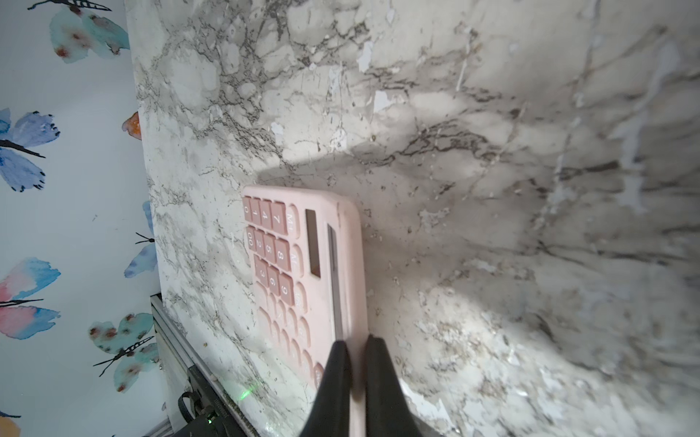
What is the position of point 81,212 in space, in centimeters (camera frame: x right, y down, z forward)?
(-43.1, -0.7, 39.1)

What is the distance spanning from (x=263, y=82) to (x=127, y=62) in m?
0.394

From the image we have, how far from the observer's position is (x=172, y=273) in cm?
38.1

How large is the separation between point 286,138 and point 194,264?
9.42 inches

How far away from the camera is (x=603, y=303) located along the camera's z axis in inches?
3.30

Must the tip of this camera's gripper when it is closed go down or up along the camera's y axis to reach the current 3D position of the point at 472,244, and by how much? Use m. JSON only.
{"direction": "up", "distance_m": 0.040}

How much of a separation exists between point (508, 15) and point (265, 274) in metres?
0.169

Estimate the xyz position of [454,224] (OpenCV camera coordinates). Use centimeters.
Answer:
(4.7, 0.3, 11.0)

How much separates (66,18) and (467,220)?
1.845 feet

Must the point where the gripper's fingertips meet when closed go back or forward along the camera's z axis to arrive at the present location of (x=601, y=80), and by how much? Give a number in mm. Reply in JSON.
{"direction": "back", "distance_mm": 19}

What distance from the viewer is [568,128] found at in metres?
0.082

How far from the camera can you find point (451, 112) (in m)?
0.104

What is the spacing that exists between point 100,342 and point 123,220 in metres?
0.214

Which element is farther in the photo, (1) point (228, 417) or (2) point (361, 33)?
(1) point (228, 417)

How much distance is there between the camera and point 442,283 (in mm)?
118

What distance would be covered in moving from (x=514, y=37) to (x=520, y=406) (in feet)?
0.452

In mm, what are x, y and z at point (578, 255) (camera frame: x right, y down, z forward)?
(80, 13, 86)

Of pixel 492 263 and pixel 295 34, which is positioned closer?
pixel 492 263

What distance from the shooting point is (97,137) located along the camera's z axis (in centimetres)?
38.7

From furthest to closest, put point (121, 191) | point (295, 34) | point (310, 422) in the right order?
point (121, 191) > point (295, 34) > point (310, 422)

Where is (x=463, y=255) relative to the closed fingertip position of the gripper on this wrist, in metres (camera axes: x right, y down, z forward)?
(0.050, -0.035, 0.015)

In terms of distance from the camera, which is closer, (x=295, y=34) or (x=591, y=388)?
(x=591, y=388)

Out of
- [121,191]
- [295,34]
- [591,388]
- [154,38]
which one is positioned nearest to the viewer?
[591,388]

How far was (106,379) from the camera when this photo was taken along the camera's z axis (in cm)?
46.0

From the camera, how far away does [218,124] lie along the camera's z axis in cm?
22.4

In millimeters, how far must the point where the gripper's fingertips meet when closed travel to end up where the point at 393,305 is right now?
48

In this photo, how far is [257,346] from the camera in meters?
0.244
